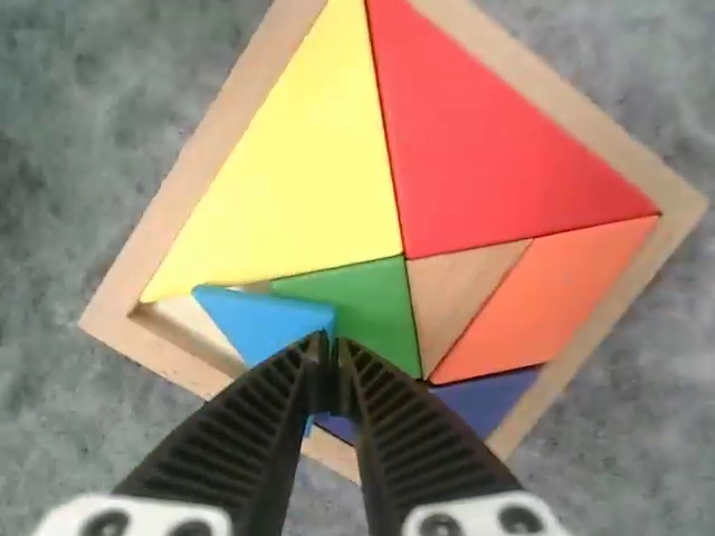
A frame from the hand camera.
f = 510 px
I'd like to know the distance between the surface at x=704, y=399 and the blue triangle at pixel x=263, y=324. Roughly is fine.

The surface at x=704, y=399 and the blue triangle at pixel x=263, y=324 are 5 inches apart.

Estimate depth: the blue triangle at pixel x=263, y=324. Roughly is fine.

The blue triangle at pixel x=263, y=324 appears at a camera distance of 5 inches.

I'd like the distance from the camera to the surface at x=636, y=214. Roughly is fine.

Measured from the camera, the surface at x=636, y=214 is 5 inches away.

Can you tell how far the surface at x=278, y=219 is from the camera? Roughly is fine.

From where the picture was taken, the surface at x=278, y=219 is about 5 inches away.

